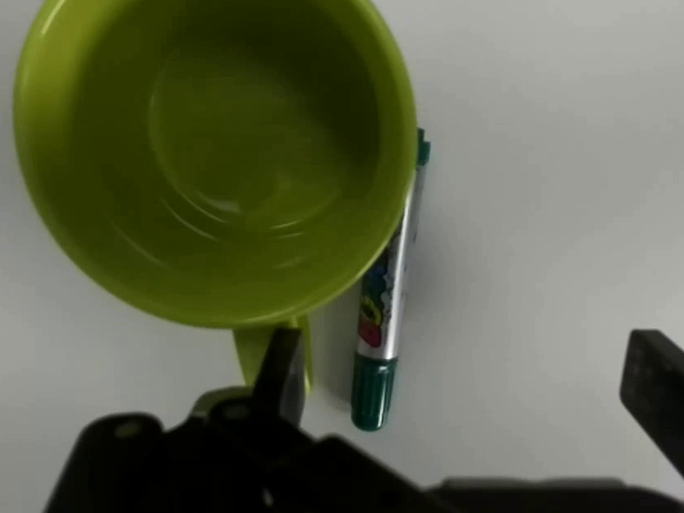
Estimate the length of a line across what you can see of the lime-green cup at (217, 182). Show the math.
True size: about 8.3 cm
Edge pixels: (26, 182), (410, 182)
Size in the image = 410 - 26 = 384 px
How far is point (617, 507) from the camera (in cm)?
9.2
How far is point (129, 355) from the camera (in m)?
0.241
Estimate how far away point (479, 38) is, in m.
0.217
